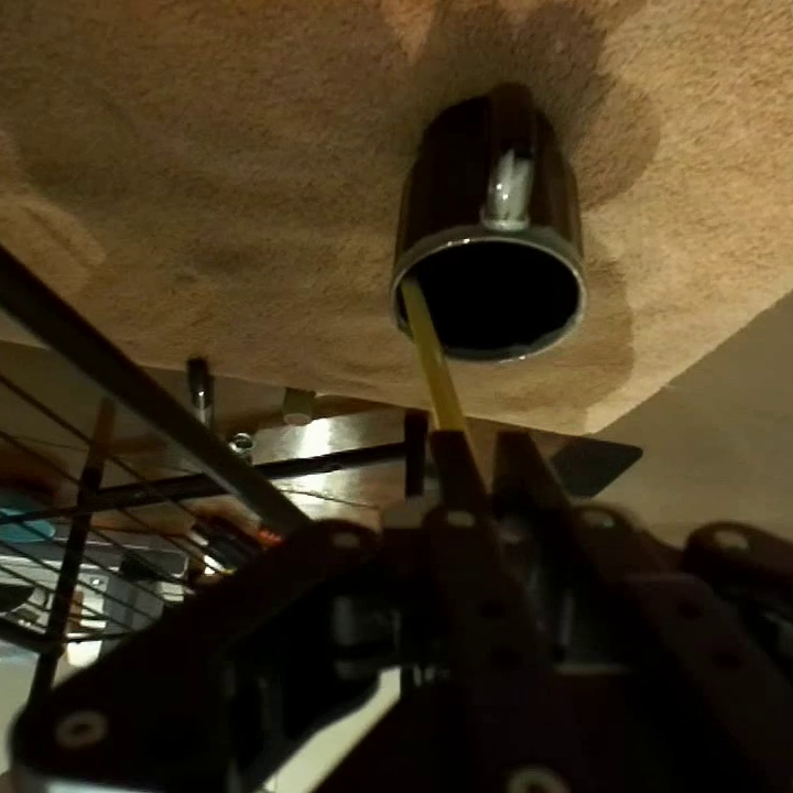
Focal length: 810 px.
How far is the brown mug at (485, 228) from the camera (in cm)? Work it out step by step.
True size: about 10.5 cm
Opposite edges: (478, 95), (493, 362)
Apparent size = sqrt((493 - 478)^2 + (362 - 95)^2) = 267 px
Distance from the camera = focal length * true size / apparent size = 810 * 10.5 / 267 = 31.9 cm
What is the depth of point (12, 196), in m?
0.38
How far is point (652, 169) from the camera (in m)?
0.35
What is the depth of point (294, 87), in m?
0.32
